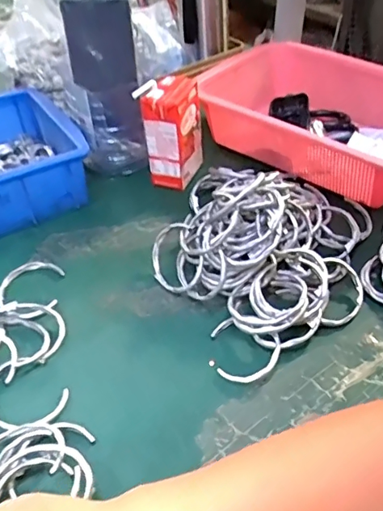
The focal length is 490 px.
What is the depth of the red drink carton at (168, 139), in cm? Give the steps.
Edges: (160, 79), (185, 188)
Actual span ≈ 12.8 cm
Apparent span = sqrt((185 - 160)^2 + (188 - 79)^2) = 112 px
Depth = focal length * actual span / apparent span = 490 * 12.8 / 112 = 56.0 cm
